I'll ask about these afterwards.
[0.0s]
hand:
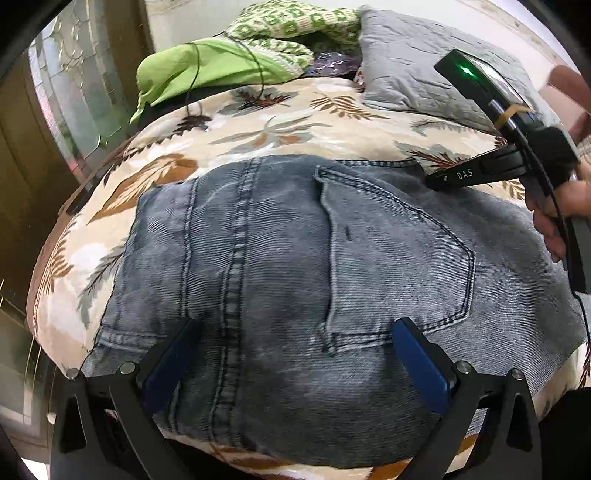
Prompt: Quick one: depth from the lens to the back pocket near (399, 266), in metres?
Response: 0.124

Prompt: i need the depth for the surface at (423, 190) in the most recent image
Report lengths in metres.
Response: 0.181

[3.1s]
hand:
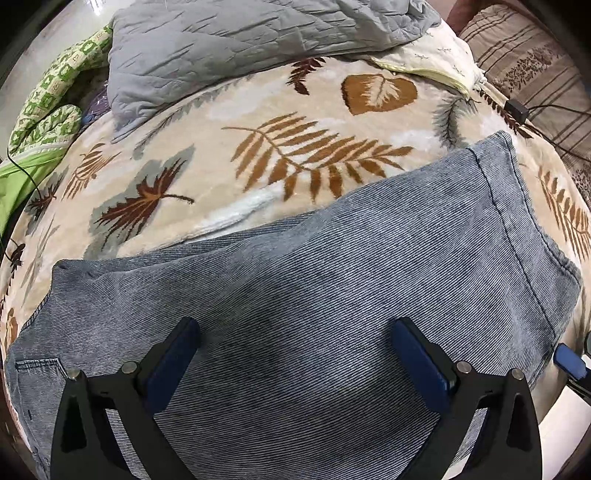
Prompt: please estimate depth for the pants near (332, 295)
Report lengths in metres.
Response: 0.108

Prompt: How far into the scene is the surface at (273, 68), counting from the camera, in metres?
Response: 0.277

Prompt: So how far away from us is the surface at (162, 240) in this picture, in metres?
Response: 0.148

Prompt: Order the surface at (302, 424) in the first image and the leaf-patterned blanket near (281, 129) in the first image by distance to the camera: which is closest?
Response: surface at (302, 424) in the first image

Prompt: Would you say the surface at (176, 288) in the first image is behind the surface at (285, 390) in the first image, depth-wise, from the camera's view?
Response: Yes.

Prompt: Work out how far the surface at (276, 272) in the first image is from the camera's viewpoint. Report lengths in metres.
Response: 0.111

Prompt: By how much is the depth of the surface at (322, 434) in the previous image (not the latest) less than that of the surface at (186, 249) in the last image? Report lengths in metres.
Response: 0.058

